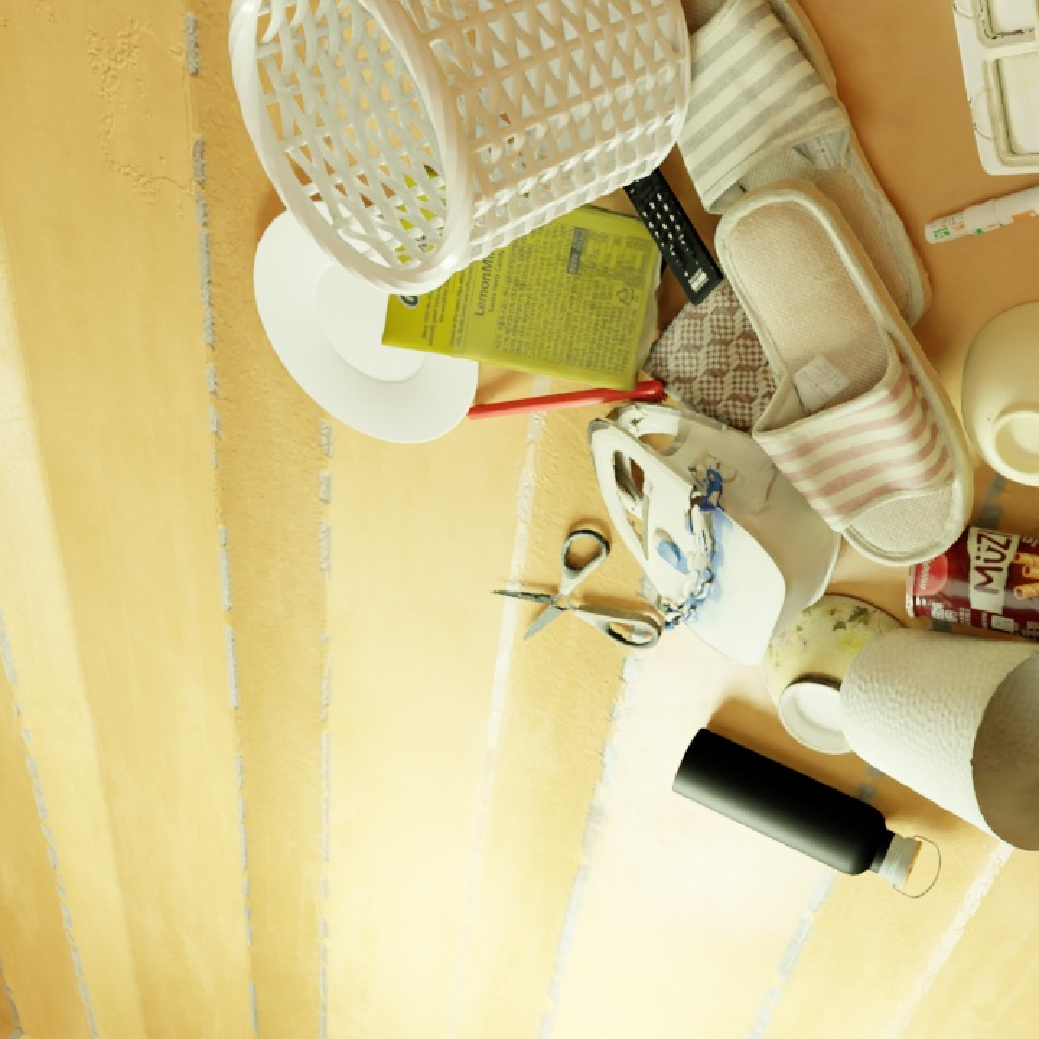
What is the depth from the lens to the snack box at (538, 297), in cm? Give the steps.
Edges: (389, 299), (650, 351)
Real size across the view ≈ 17.9 cm
Size in pixels = sqrt((650 - 389)^2 + (351 - 299)^2) = 266 px
Focal length ≈ 1320 px
Depth = focal length * real size / size in pixels = 1320 * 17.9 / 266 = 88.8 cm
